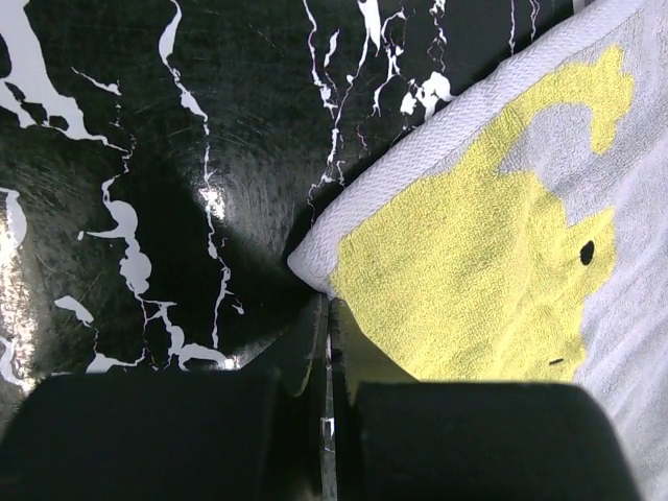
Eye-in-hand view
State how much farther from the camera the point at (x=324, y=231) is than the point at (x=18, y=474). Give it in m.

0.111

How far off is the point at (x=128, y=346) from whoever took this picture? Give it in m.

0.126

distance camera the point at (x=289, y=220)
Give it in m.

0.140

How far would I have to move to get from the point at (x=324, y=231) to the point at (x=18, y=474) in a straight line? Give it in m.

0.115

